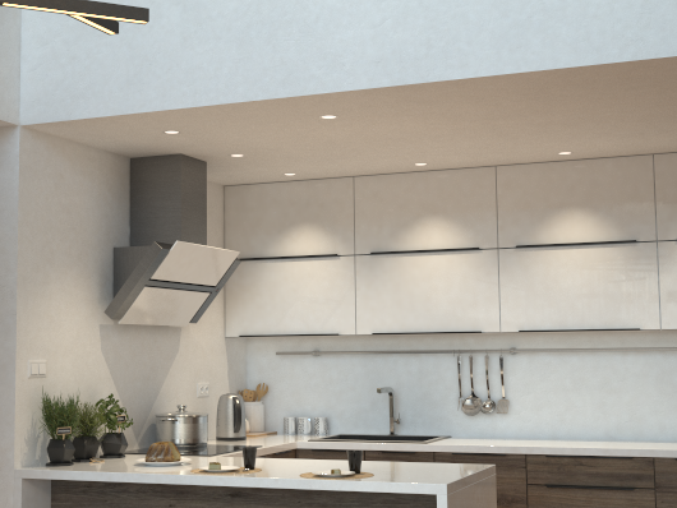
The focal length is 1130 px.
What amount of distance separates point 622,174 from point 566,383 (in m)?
1.25

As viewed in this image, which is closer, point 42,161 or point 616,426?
point 42,161

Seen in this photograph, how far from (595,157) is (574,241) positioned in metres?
0.48

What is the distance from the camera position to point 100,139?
5510 millimetres

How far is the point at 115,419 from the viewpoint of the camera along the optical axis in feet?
17.9

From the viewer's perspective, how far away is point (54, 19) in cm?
512

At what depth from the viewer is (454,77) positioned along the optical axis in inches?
174

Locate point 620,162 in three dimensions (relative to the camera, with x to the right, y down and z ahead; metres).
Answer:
(1.53, -0.50, 6.22)

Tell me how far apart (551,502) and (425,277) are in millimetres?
1438

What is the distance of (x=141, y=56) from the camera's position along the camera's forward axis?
4.93m

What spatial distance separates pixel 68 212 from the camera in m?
5.47

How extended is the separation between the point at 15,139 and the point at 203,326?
1.98 metres

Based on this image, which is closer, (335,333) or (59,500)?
(59,500)

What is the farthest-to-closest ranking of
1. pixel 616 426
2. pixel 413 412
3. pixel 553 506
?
1. pixel 413 412
2. pixel 616 426
3. pixel 553 506

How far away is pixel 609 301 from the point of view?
6178 mm

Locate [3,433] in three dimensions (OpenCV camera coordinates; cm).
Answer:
(-150, 80, 504)

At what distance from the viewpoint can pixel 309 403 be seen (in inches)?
280

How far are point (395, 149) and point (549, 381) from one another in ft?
5.59

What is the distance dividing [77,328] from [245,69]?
1636 mm

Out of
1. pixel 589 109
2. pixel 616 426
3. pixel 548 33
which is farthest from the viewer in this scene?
pixel 616 426

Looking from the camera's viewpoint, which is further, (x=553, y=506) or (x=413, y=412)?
(x=413, y=412)

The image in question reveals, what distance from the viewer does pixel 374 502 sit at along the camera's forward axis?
15.2 feet

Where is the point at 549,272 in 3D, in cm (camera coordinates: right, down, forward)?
(117, 10, 631)
